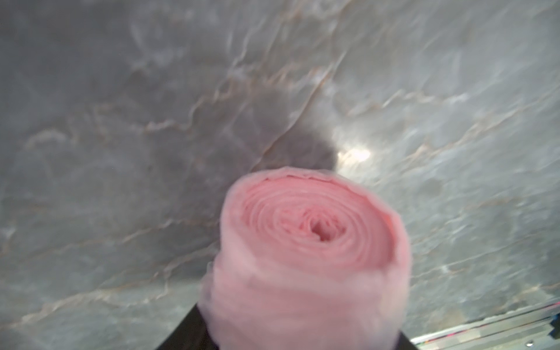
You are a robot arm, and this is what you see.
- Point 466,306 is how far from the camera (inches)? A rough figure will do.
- 6 inches from the camera.
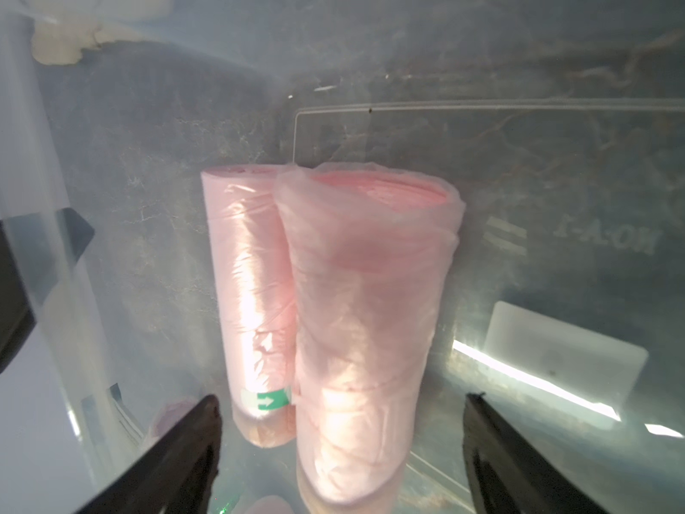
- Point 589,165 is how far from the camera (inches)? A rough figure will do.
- 3 inches from the camera.
